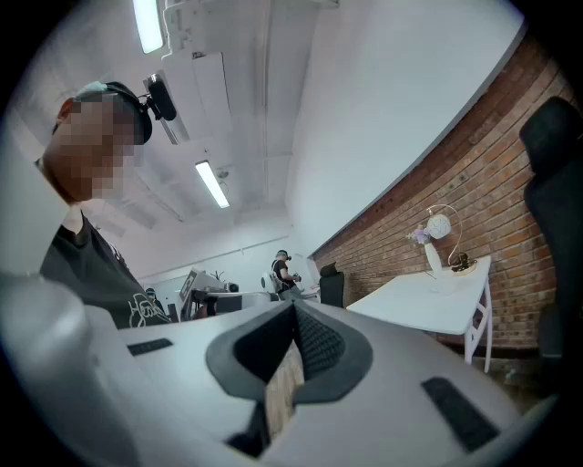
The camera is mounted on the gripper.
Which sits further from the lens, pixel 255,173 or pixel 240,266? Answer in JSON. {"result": "pixel 240,266"}
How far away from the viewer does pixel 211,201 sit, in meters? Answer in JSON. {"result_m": 3.01}
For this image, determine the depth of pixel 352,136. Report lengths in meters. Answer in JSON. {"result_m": 0.98}
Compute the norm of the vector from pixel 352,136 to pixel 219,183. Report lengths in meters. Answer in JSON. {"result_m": 2.46}
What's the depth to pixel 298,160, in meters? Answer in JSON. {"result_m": 2.18}
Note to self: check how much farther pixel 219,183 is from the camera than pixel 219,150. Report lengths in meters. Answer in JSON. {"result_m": 0.56}
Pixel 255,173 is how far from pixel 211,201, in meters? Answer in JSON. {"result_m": 1.33}
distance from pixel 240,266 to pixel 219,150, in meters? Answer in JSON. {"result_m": 2.58}
